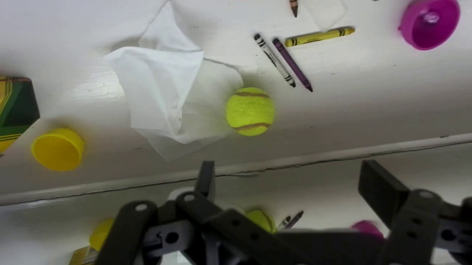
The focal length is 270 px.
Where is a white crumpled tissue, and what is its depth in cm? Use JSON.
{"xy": [158, 85], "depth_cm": 35.9}
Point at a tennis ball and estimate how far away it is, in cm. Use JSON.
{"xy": [250, 111], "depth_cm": 32.8}
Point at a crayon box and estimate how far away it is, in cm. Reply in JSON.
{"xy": [16, 107], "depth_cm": 31.7}
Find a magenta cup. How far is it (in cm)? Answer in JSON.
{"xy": [429, 24], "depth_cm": 32.2}
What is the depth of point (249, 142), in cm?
42.7
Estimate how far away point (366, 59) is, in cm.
36.6
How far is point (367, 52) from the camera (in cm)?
36.2
